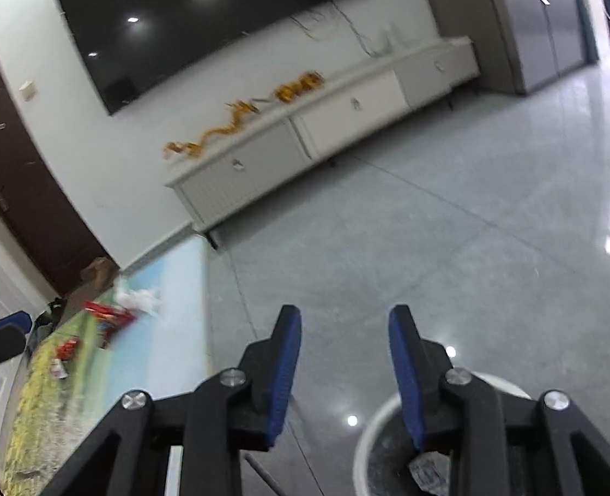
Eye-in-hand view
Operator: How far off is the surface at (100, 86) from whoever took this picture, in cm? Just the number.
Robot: 124.0
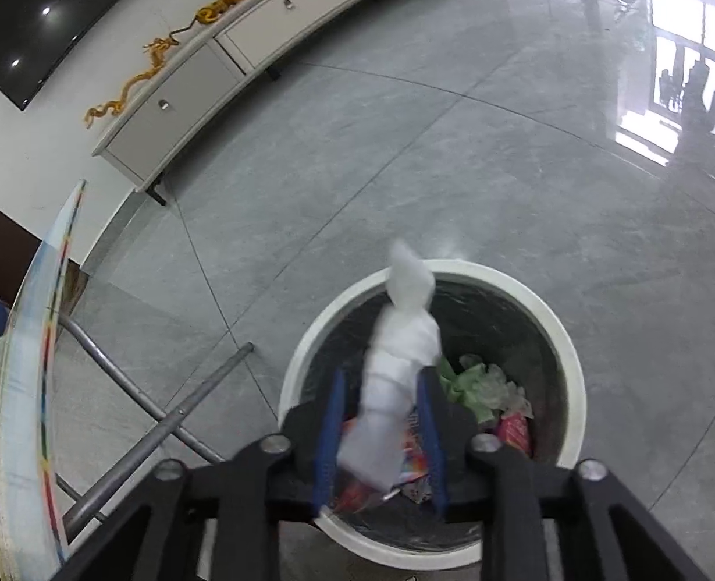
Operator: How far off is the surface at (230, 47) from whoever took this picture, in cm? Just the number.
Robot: 108.0
